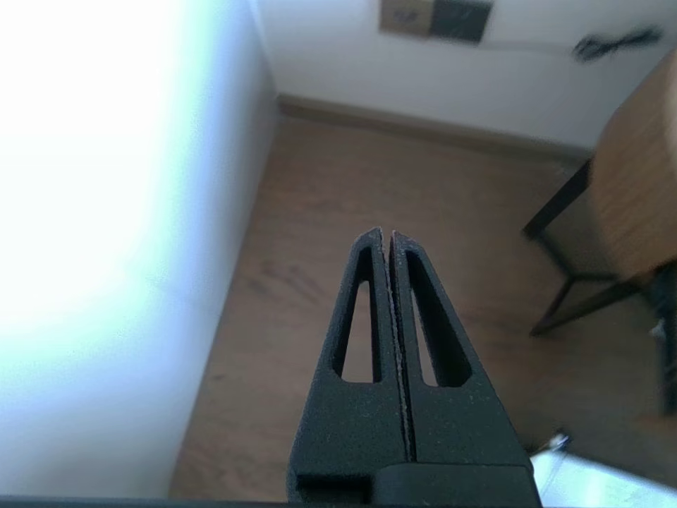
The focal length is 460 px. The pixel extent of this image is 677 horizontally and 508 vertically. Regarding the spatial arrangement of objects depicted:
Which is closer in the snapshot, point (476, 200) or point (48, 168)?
point (48, 168)

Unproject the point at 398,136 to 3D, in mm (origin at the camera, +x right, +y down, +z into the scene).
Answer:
(152, -298, 1164)

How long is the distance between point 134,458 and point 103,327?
0.299 m

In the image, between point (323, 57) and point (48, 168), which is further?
point (323, 57)

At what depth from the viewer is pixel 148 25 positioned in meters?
0.571

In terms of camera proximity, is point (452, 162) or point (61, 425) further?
point (452, 162)

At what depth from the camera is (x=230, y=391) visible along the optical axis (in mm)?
1016

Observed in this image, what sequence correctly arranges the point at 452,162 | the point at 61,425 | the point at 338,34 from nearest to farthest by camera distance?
the point at 61,425
the point at 338,34
the point at 452,162

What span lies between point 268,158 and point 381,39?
42.4 cm

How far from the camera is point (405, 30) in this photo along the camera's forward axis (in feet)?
2.832

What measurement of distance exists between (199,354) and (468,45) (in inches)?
32.06

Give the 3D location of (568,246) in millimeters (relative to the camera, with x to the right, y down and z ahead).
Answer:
(538, -17, 1057)

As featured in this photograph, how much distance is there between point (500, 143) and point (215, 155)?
26.95 inches

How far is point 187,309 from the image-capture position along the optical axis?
866 millimetres

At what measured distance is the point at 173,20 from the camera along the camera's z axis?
62.9 centimetres

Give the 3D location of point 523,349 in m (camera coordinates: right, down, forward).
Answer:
(0.410, 0.212, 0.999)

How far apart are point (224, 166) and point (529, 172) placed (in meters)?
0.728

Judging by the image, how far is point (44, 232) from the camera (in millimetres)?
461

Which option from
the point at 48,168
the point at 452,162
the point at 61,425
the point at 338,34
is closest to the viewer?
the point at 48,168

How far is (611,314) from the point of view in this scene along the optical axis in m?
1.005

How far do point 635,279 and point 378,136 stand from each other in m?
0.767

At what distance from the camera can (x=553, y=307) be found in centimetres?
100.0

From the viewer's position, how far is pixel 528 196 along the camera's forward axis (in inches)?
43.47
